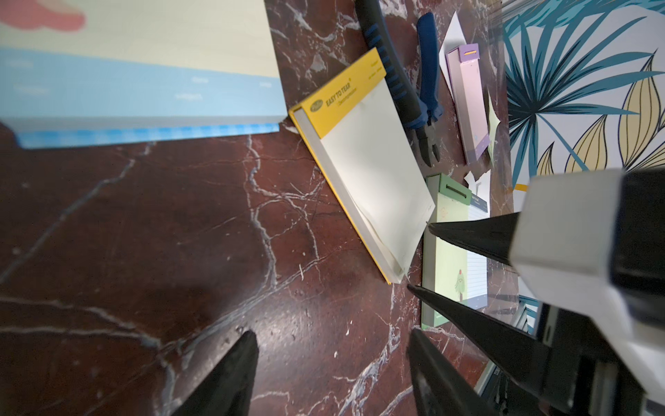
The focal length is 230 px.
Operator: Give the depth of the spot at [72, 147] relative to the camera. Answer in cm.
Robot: 7.9
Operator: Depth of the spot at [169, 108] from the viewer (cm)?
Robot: 8.6
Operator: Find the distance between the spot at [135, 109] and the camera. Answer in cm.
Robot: 7.9
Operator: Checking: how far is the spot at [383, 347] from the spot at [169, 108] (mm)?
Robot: 204
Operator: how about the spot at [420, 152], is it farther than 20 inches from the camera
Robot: no
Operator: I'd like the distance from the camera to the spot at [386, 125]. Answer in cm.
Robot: 18.1
